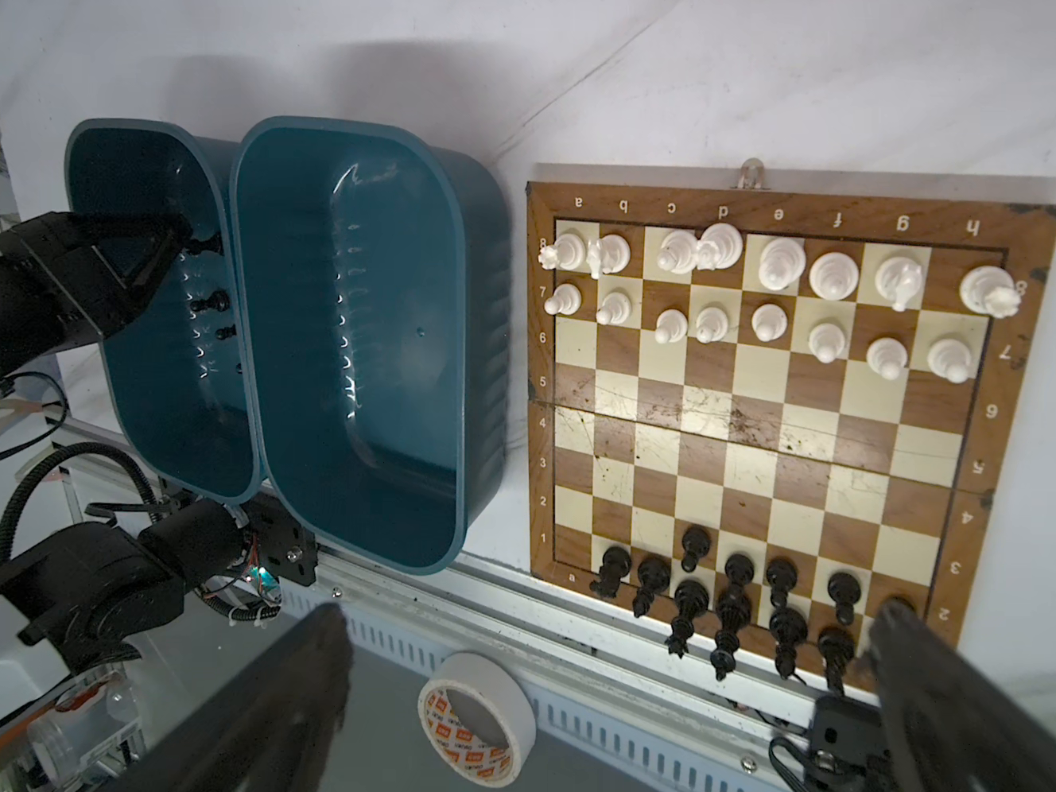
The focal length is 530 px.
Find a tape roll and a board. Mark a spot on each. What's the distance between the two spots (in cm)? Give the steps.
Tape roll: pixel (467, 721), depth ≈ 44.1 cm
Board: pixel (833, 469), depth ≈ 26.2 cm
Gap across the image ≈ 32.9 cm
Depth gap = 44.1 - 26.2 = 17.9 cm
Total distance = √(gap across the image² + depth gap²) = √(32.9² + 17.9²) = 37.5 cm
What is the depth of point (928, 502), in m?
0.249
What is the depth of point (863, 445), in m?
0.254
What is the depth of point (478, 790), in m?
0.462
